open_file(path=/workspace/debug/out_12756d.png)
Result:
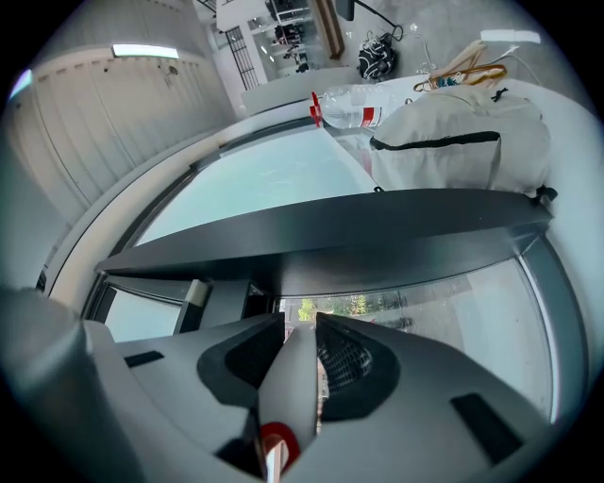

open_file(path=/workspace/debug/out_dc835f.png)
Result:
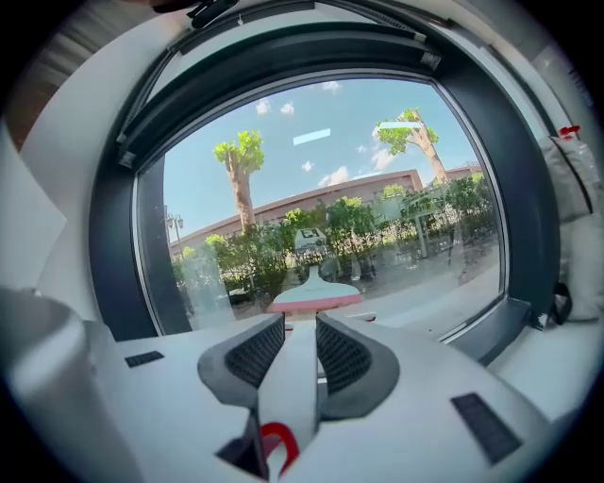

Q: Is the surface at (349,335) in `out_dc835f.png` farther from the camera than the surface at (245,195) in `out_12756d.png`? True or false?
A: False.
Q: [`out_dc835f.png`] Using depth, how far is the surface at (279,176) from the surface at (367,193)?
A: Approximately 16.6 centimetres.
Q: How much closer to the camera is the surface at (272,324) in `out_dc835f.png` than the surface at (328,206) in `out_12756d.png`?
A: 6.6 centimetres.
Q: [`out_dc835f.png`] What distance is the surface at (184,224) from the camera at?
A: Approximately 28.9 centimetres.
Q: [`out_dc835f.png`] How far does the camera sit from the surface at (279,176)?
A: Approximately 25.6 centimetres.
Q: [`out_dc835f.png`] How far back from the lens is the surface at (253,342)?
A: Approximately 6.5 centimetres.
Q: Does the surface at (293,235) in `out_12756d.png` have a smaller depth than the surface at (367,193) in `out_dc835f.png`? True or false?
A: True.
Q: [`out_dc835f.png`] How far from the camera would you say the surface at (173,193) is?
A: Approximately 28.7 centimetres.
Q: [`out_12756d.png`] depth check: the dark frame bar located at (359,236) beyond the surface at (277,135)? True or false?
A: False.
